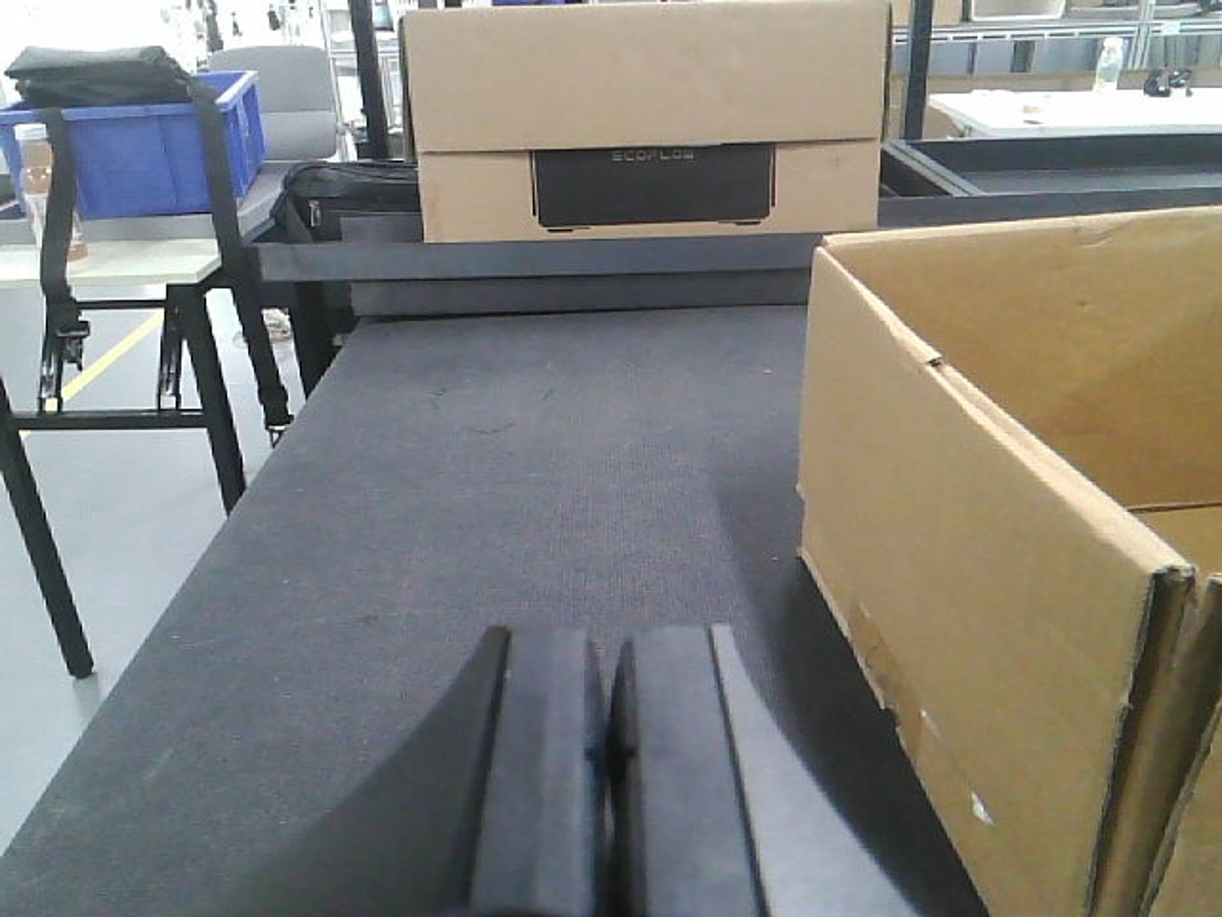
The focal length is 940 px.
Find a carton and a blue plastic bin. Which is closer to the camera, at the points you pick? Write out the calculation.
Carton: at (621, 119), depth: about 95.6 cm
Blue plastic bin: at (138, 151), depth: about 141.5 cm
Depths: 95.6 < 141.5
Closer: carton
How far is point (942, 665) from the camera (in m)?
0.38
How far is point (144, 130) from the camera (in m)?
1.41
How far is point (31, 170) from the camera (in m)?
1.33
